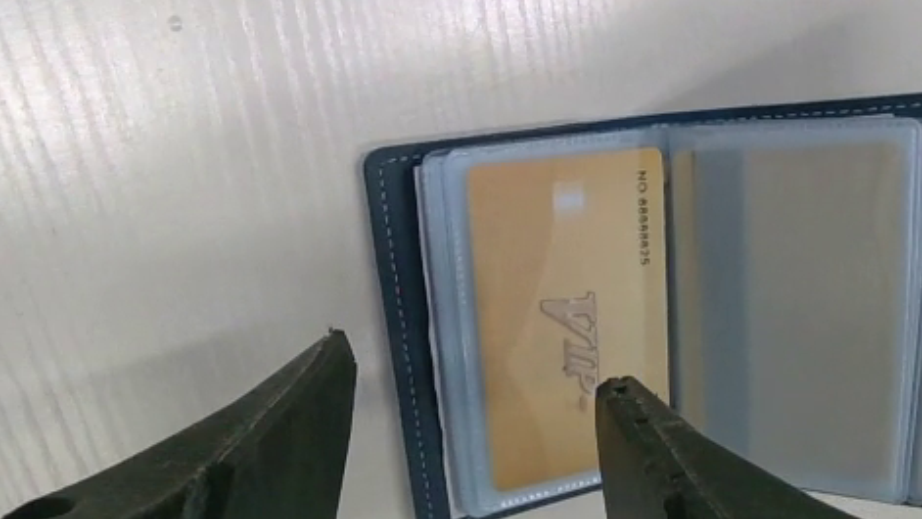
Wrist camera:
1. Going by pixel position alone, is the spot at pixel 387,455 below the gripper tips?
Yes.
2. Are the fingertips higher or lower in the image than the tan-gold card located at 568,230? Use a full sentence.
In the image, the fingertips appear lower than the tan-gold card located at 568,230.
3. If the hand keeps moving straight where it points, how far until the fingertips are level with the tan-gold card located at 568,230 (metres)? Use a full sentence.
Along the gripper's pointing direction, the tan-gold card located at 568,230 lies ahead of the fingertips by 0.056 metres.
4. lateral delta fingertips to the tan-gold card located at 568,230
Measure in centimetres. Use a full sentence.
The lateral shift required before the jaws line up with the tan-gold card located at 568,230 is 2.2 centimetres to the right.
